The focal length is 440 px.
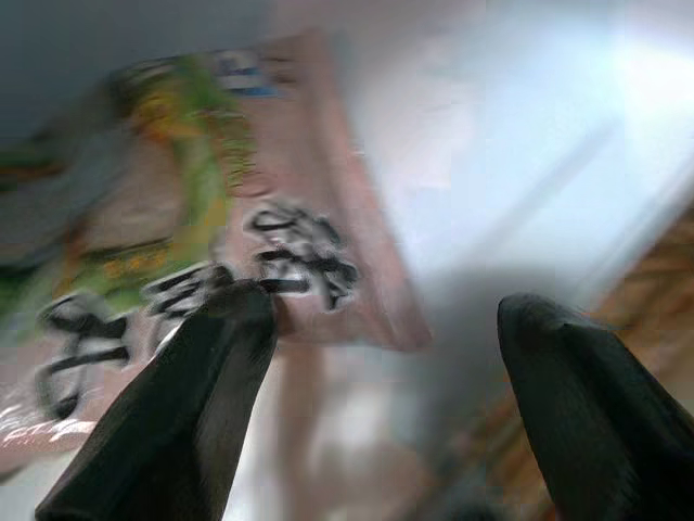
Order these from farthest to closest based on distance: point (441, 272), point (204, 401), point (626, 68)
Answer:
point (626, 68) > point (441, 272) > point (204, 401)

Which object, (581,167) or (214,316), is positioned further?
(581,167)

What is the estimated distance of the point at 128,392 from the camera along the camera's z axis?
0.063m

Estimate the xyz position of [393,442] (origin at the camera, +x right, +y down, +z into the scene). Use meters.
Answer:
(0.010, 0.046, 0.113)

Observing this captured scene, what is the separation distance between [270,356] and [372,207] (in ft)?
0.191

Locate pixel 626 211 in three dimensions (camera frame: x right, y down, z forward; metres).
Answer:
(0.089, -0.017, 0.144)

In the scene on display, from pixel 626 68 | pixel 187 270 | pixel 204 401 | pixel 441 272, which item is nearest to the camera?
pixel 204 401

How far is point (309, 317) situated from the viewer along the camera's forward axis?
11.1 cm

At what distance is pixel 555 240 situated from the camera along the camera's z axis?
139mm

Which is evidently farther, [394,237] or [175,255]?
[394,237]

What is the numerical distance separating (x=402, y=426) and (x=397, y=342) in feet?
0.069

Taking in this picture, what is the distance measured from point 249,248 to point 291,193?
2.0cm

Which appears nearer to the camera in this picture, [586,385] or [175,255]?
[586,385]

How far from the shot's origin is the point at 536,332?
0.273ft

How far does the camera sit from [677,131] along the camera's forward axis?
0.506ft

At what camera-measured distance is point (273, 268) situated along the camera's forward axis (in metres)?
0.111

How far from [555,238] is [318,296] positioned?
0.261 feet

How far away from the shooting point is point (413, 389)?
0.115 metres

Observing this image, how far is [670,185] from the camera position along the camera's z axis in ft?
0.484

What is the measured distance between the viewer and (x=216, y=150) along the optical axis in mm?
122

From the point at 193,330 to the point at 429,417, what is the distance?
6.8 cm

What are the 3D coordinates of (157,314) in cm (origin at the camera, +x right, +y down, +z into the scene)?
(-4.5, 1.2, 10.2)

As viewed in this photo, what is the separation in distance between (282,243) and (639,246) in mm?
112
